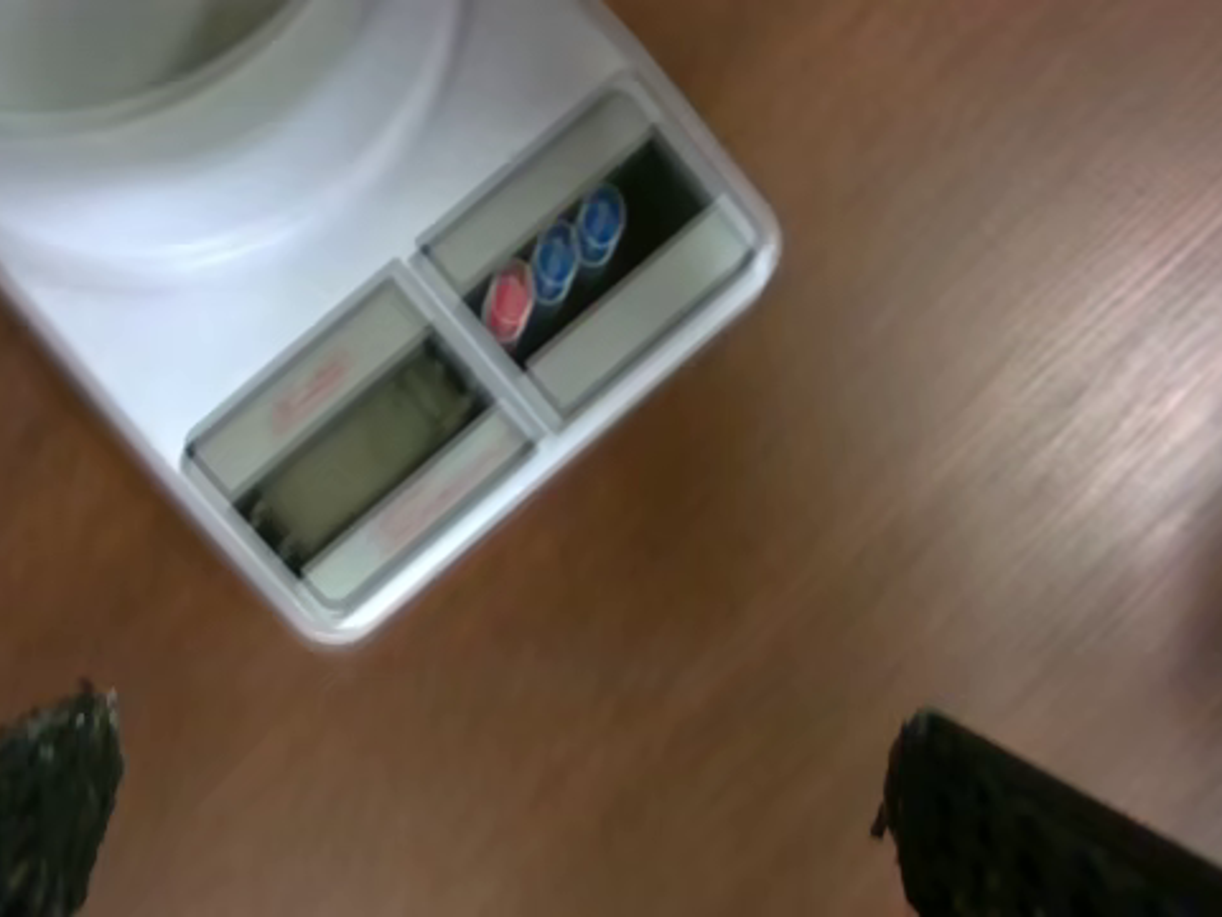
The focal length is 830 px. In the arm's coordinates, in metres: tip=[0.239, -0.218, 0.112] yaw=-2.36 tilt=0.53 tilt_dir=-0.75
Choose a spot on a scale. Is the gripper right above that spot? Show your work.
Scale: pixel (367, 230)
Where the gripper would land: (526, 624)
Offset right in the image ~ -0.039 m
Offset up in the image ~ 0.096 m
Image right, in the arm's axes = (cos(yaw), sin(yaw)) = (cos(-2.36), sin(-2.36)) = (-0.710, -0.704)
Image up, in the arm's axes = (-sin(yaw), cos(yaw)) = (0.704, -0.710)
Move = offset right * image right + offset up * image up = -0.039 * (-0.710, -0.704) + 0.096 * (0.704, -0.710) = (0.095, -0.041) m
Goal = tip + move = (0.239, -0.218) + (0.095, -0.041) = (0.334, -0.259) m
Length of the move = sqrt(0.095**2 + (-0.041)**2) = 0.103 m
Lined up (within 0.02 m)? 0.103 >= 0.02, so no
